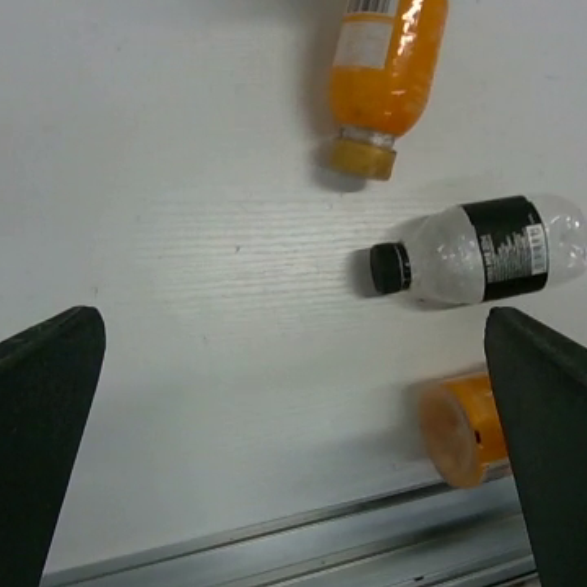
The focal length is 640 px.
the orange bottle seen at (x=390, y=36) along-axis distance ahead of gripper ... 24.4 cm
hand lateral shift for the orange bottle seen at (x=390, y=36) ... 4.8 cm right
